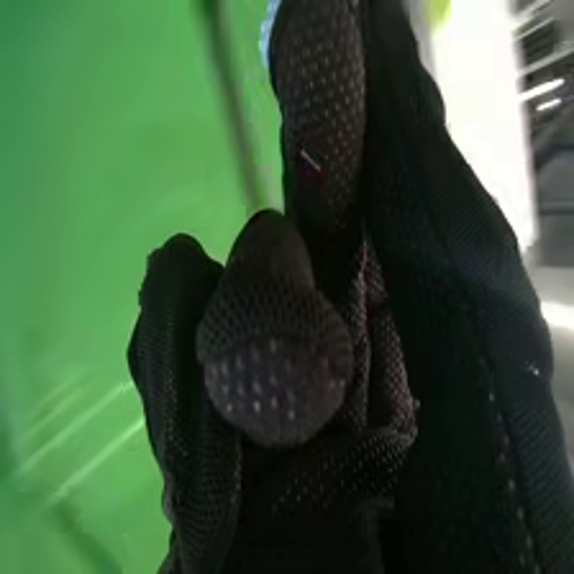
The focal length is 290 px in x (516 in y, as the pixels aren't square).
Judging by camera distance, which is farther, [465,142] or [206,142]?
[465,142]

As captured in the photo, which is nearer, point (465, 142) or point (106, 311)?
point (106, 311)

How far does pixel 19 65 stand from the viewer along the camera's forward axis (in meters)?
0.840

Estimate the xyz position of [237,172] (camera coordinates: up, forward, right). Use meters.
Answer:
(0.238, 1.093, -0.199)

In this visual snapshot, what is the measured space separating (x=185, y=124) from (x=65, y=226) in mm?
427

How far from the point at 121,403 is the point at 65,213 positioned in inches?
15.95

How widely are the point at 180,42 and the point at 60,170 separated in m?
0.445

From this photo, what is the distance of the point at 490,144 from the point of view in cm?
257.4

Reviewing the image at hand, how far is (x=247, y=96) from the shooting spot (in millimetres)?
1084

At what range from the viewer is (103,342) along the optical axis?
1.006 m

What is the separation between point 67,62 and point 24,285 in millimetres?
418

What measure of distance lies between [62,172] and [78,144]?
0.069 meters

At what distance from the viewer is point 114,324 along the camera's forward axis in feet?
3.315

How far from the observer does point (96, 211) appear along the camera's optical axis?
95.0 cm

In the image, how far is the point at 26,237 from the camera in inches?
35.37

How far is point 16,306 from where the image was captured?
0.911 metres

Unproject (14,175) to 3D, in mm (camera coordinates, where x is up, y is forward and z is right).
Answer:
(187, 872, -836)

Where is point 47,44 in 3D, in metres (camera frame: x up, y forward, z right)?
(0.402, 0.854, -0.721)

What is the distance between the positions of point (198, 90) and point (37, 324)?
0.686 m

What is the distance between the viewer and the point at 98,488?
3.393ft

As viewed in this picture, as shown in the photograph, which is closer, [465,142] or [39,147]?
[39,147]
